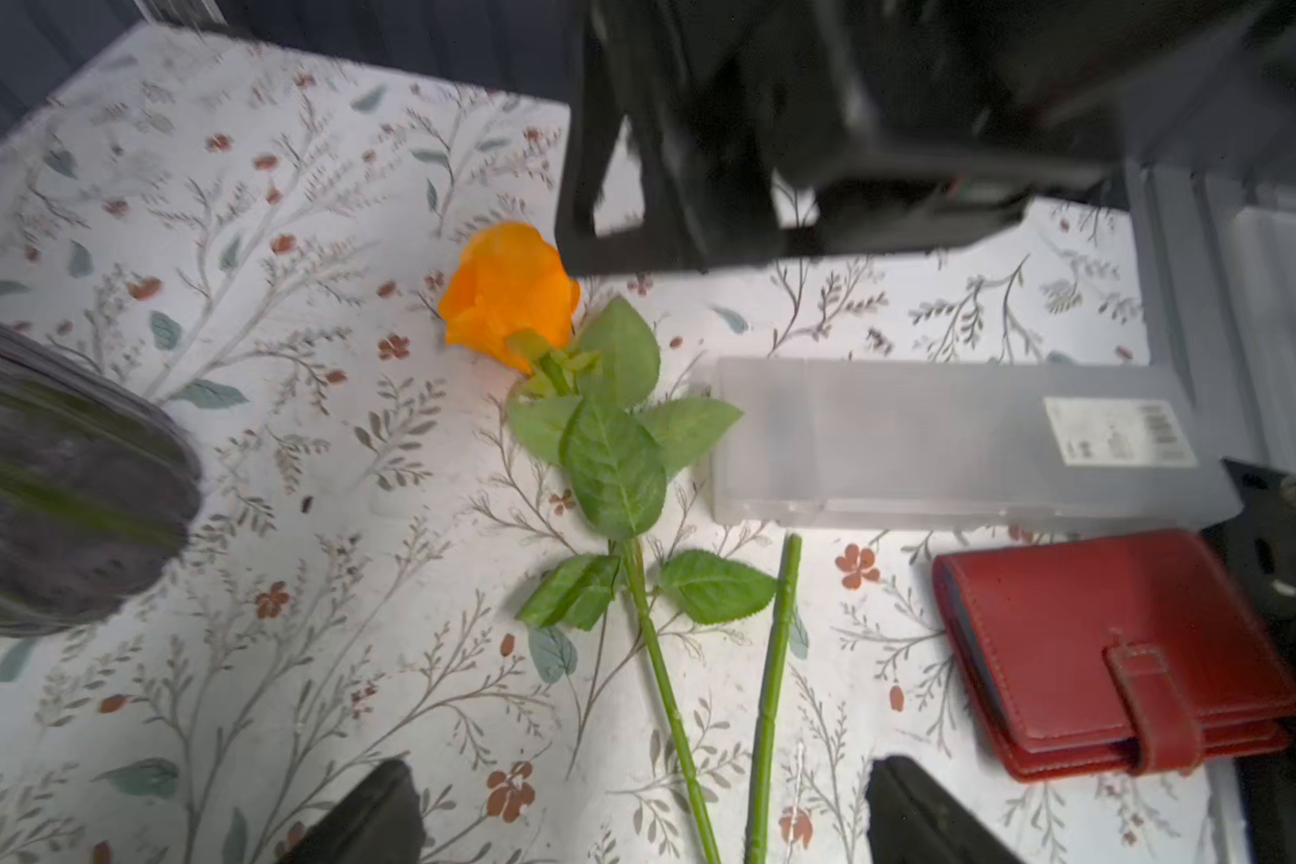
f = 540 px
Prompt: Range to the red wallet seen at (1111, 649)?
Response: About 19.1 centimetres.

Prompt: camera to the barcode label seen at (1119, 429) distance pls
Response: Somewhere near 22.5 centimetres.

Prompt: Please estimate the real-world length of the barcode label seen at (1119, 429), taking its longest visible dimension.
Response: 5.3 centimetres end to end.

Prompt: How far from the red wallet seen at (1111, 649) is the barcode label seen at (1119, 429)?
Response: About 9.0 centimetres.

